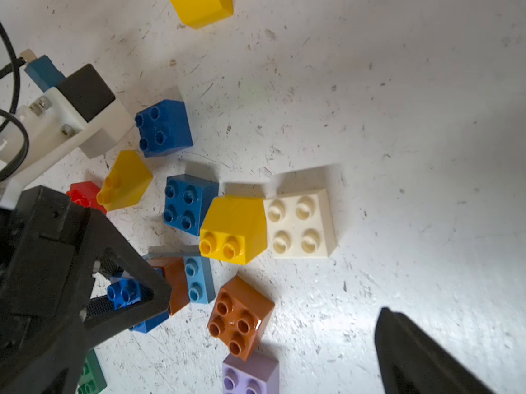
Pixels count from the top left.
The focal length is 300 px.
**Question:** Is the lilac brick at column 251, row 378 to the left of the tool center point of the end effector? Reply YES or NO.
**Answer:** NO.

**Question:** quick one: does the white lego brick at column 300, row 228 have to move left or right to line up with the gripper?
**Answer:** Left.

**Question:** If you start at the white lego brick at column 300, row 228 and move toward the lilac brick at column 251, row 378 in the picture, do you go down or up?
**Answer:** Down.

